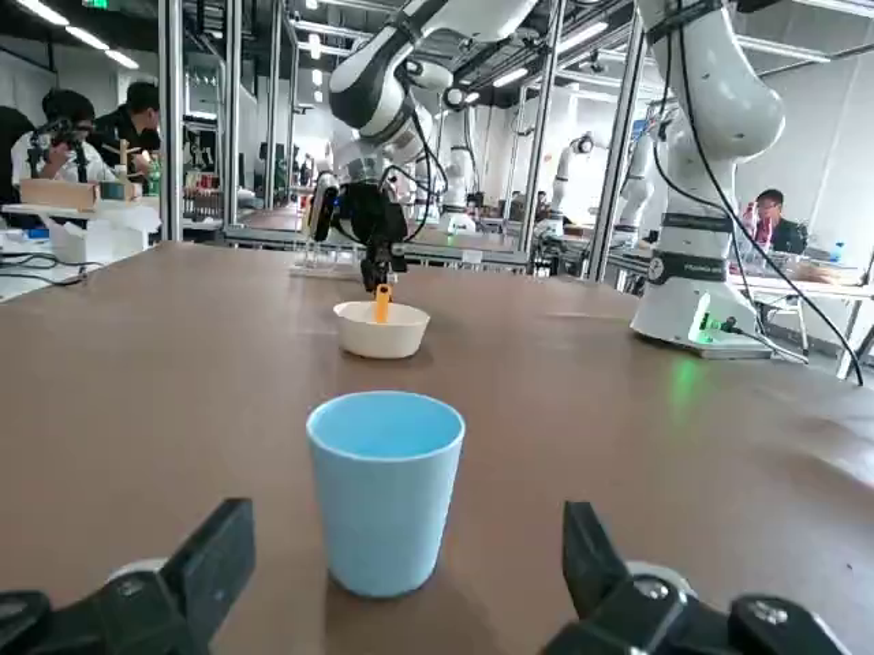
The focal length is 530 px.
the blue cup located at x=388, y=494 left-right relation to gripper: left
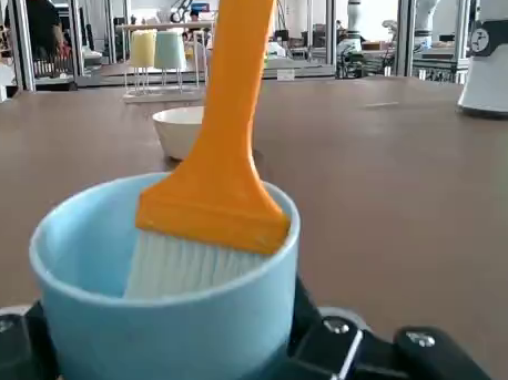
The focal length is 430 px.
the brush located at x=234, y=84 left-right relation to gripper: right
